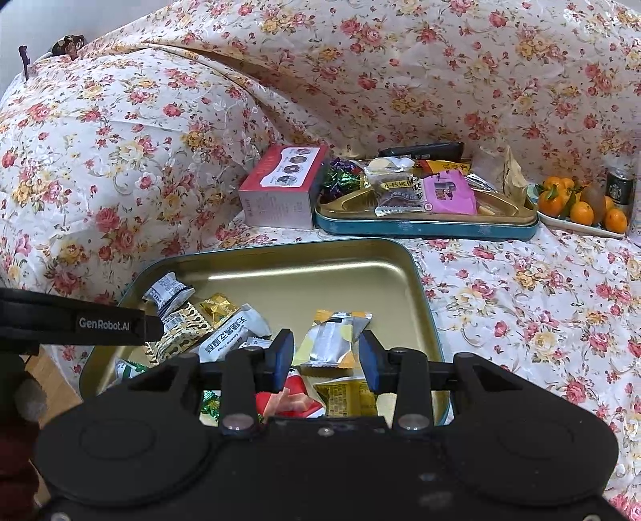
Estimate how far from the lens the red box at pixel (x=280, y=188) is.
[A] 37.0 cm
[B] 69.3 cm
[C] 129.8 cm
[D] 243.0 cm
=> [A] 37.0 cm
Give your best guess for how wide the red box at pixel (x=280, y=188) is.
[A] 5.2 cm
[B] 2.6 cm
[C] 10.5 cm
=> [C] 10.5 cm
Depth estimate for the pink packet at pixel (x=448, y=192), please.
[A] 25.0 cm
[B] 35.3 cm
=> [B] 35.3 cm
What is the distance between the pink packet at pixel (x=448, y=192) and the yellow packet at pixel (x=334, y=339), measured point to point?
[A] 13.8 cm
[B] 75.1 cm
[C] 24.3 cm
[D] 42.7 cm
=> [C] 24.3 cm
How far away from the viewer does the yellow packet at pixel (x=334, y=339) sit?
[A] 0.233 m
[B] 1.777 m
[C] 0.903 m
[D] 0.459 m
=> [A] 0.233 m
